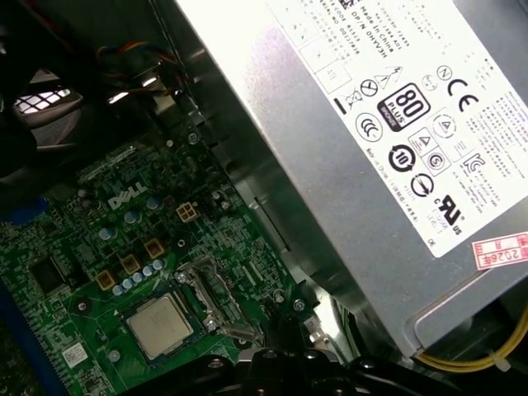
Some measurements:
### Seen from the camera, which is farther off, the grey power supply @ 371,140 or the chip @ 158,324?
chip

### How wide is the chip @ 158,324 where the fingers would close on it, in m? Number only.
0.033

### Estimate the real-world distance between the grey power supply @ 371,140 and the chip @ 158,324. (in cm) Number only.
18.2

